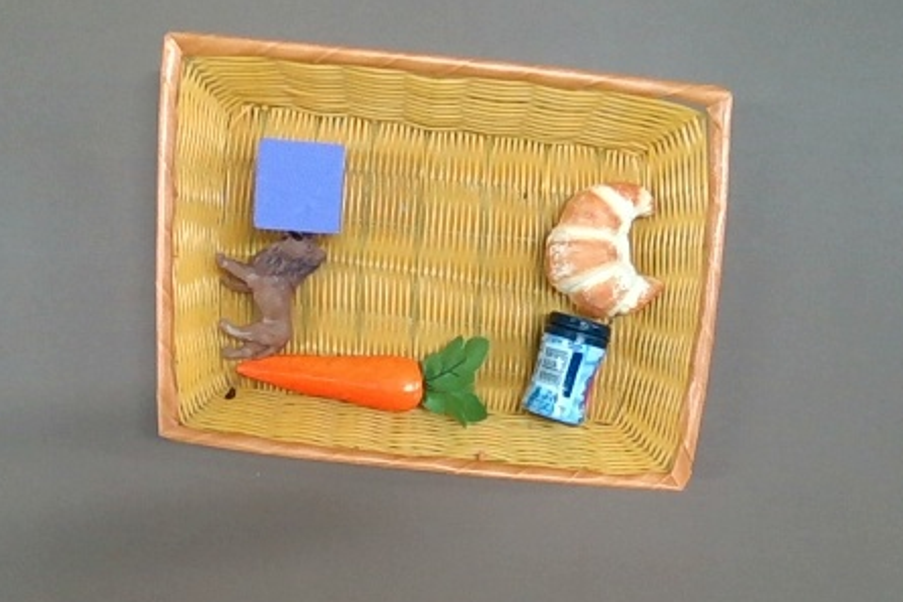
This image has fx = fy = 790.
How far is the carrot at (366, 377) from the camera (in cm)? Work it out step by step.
Actual span: about 17.6 cm
Edges: (240, 374), (471, 381)
Apparent span = sqrt((471 - 240)^2 + (381 - 374)^2) = 231 px
Distance from the camera = focal length * actual span / apparent span = 790 * 17.6 / 231 = 60.2 cm
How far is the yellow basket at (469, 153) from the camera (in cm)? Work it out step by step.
Actual span: about 39.2 cm
Edges: (158, 238), (718, 290)
Apparent span = sqrt((718 - 158)^2 + (290 - 238)^2) = 562 px
Distance from the camera = focal length * actual span / apparent span = 790 * 39.2 / 562 = 55.1 cm
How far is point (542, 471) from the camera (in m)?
0.57
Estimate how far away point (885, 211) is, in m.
0.60
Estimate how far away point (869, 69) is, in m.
0.59
